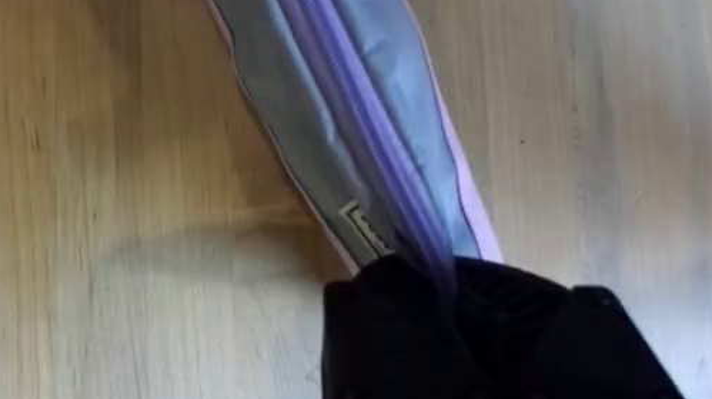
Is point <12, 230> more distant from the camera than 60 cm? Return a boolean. False
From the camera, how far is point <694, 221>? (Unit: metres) I'd estimate 0.291 m.
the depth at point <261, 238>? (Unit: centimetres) 26.7 cm.
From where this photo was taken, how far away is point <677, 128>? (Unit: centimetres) It's roughly 29.6 cm from the lens.
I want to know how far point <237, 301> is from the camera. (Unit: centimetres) Approximately 26.3 cm.
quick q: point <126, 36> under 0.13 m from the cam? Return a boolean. False
